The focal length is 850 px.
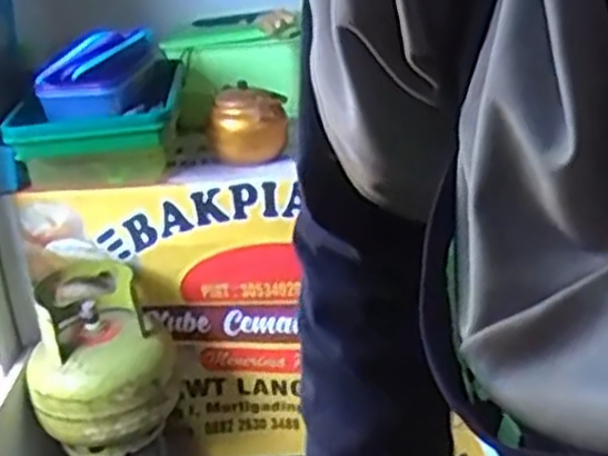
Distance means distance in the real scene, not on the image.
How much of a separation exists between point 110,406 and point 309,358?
1005 millimetres

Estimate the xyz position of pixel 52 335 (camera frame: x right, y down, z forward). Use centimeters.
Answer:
(-38.8, 16.6, 130.8)

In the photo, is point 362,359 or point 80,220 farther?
point 80,220

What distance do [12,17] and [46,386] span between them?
0.603m

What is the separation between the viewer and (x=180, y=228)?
54.35 inches

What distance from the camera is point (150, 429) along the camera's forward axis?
4.481 feet

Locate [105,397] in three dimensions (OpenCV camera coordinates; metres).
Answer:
(-0.309, 0.263, 1.318)

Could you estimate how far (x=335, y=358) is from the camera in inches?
14.98

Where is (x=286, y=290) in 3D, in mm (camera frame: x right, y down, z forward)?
(-30, 107, 1453)

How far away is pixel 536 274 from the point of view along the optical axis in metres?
0.232

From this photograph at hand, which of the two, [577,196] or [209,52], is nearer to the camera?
[577,196]

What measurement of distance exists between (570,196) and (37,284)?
4.250 ft

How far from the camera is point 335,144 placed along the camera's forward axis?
33.8cm

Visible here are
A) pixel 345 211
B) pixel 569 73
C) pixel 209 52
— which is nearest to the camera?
pixel 569 73

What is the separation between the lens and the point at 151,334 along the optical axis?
54.09 inches

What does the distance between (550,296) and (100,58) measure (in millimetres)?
1123

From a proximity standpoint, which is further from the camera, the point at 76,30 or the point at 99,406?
the point at 76,30

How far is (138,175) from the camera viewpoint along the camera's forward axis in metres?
1.356

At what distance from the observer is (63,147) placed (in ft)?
4.208

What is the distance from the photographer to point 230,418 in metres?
1.560

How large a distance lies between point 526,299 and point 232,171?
114.3cm

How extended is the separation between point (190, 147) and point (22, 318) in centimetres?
41.0

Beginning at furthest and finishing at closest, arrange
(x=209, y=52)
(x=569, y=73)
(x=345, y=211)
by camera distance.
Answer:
1. (x=209, y=52)
2. (x=345, y=211)
3. (x=569, y=73)
